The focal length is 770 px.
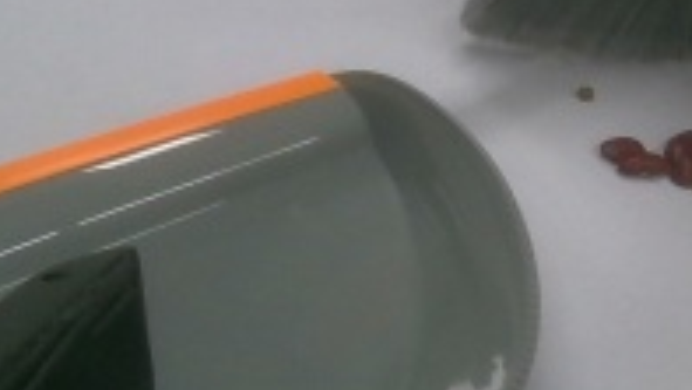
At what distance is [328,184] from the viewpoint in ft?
0.729

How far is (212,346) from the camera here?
0.600ft

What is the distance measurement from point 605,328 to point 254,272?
9.4cm

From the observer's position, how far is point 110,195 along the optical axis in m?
0.210

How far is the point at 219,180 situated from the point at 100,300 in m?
0.136

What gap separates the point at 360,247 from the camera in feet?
0.682

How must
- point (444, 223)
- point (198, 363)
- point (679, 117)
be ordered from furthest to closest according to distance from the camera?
point (679, 117)
point (444, 223)
point (198, 363)

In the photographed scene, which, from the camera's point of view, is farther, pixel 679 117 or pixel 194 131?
pixel 679 117

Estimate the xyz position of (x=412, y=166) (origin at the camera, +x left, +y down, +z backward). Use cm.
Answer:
(-1.9, -0.8, -21.9)

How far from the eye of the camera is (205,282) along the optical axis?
19.5cm

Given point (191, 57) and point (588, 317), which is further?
point (191, 57)

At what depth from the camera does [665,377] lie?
18.7 cm

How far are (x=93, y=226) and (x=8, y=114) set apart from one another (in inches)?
2.31

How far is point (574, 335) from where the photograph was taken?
19.4 cm

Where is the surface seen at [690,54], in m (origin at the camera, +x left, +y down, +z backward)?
(-0.133, -0.054, -0.288)

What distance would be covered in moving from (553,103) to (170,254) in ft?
0.464

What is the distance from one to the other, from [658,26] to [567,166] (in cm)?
8.0

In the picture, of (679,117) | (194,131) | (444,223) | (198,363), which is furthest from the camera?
(679,117)

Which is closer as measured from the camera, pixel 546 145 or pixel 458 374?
pixel 458 374

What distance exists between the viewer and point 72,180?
0.213 meters

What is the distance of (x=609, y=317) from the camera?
0.199 m

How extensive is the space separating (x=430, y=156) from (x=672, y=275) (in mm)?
77

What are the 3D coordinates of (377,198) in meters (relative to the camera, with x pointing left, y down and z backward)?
(-0.009, 0.001, -0.220)
